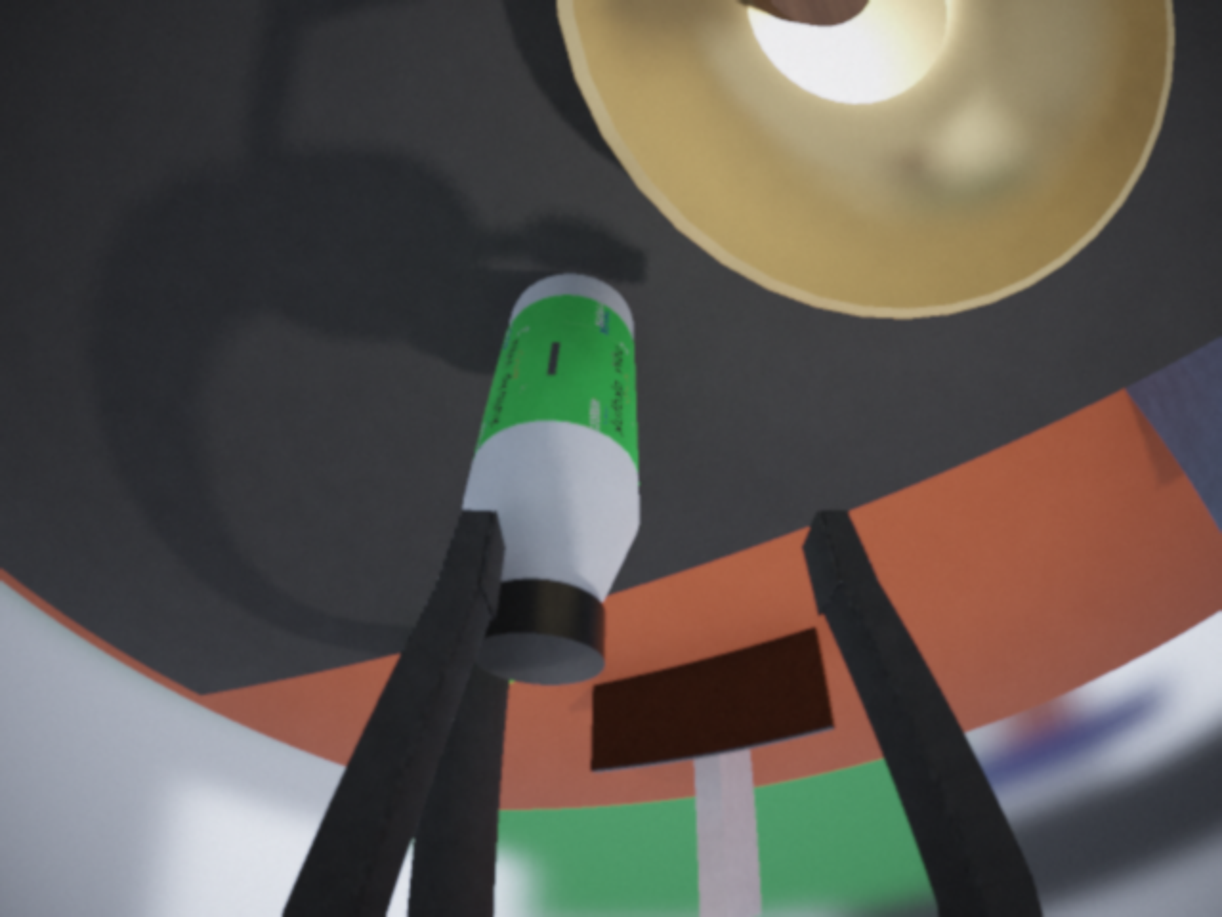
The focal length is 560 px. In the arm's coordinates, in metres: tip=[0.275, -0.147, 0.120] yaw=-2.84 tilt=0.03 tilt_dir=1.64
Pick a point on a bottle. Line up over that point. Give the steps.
Bottle: at (558, 478)
Going straight down, the gripper lands at: (642, 277)
Gap right in the picture ≈ -0.022 m
Gap up in the picture ≈ -0.001 m
Picture right, in the arm's axes = (cos(yaw), sin(yaw)) = (cos(-2.84), sin(-2.84)) = (-0.955, -0.297)
Picture up, in the arm's axes = (-sin(yaw), cos(yaw)) = (0.297, -0.955)
Move = gap right * picture right + gap up * picture up = -0.022 * (-0.955, -0.297) + (-0.001) * (0.297, -0.955) = (0.021, 0.007) m
Goal = tip + move = (0.275, -0.147) + (0.021, 0.007) = (0.296, -0.140) m
Length of the move = sqrt(0.021^2 + 0.007^2) = 0.022 m
Lined up before the move (within 0.02 m)? 0.022 >= 0.02, so no
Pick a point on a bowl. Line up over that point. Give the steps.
Bowl: at (881, 136)
Going straight down, the gripper lands at: (642, 277)
Gap right in the picture ≈ 0.073 m
Gap up in the picture ≈ 0.061 m
Picture right, in the arm's axes = (cos(yaw), sin(yaw)) = (cos(-2.84), sin(-2.84)) = (-0.955, -0.297)
Picture up, in the arm's axes = (-sin(yaw), cos(yaw)) = (0.297, -0.955)
Move = gap right * picture right + gap up * picture up = 0.073 * (-0.955, -0.297) + 0.061 * (0.297, -0.955) = (-0.052, -0.080) m
Goal = tip + move = (0.275, -0.147) + (-0.052, -0.080) = (0.223, -0.227) m
Length of the move = sqrt((-0.052)^2 + (-0.080)^2) = 0.095 m
Lined up before the move (within 0.02 m)? 0.095 >= 0.02, so no
